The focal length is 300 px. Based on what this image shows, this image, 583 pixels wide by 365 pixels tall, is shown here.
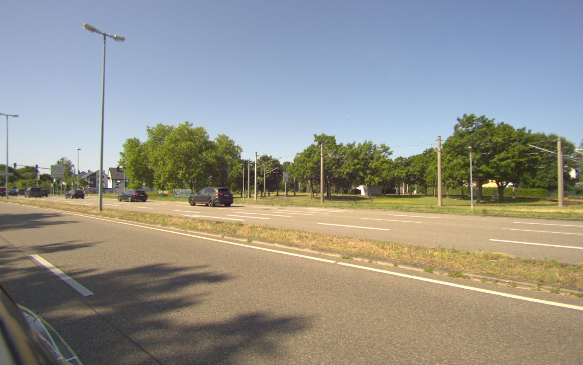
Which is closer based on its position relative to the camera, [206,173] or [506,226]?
[506,226]

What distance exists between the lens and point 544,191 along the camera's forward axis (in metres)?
72.3

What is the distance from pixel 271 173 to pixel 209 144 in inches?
641

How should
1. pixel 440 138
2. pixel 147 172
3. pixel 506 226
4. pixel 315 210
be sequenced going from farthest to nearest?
1. pixel 147 172
2. pixel 440 138
3. pixel 315 210
4. pixel 506 226

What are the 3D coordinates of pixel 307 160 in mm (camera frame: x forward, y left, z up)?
(48065, -3199, 3268)

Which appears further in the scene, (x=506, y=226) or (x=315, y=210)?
(x=315, y=210)

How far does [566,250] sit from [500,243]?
4.32ft

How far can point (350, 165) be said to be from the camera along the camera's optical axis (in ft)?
137

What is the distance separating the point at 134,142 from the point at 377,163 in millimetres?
54145

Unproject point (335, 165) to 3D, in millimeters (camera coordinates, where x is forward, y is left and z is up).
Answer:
(48468, -7753, 2454)

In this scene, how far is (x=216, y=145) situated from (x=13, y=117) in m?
39.8

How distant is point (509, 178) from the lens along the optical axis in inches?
1796

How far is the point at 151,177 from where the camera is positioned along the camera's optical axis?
6812 centimetres

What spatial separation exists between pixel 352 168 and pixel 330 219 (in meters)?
27.6

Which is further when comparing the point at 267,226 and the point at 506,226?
the point at 506,226

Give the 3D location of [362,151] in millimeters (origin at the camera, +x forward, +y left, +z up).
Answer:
(43100, -10768, 4122)

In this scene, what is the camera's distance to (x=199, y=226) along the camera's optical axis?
35.1 ft

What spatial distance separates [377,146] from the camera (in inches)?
1600

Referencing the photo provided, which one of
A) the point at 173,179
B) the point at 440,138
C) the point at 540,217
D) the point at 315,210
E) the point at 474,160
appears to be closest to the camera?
the point at 540,217

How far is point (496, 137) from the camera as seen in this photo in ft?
131

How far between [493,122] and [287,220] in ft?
126

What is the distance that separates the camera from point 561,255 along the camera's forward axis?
6.64 meters

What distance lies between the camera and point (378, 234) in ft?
31.2
